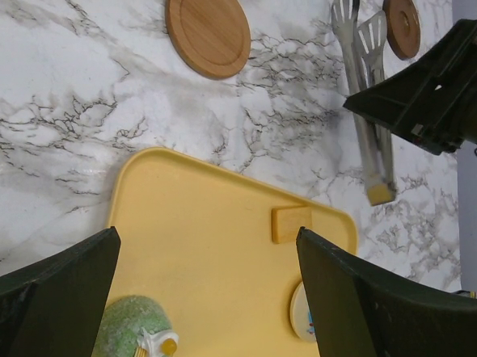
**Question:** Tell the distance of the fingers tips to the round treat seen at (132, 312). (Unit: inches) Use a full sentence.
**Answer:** The round treat seen at (132, 312) sits 4.0 in from the gripper's fingertips.

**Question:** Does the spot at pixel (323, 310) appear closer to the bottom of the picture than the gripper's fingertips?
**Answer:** Yes.

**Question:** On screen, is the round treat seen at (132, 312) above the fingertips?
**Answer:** No.

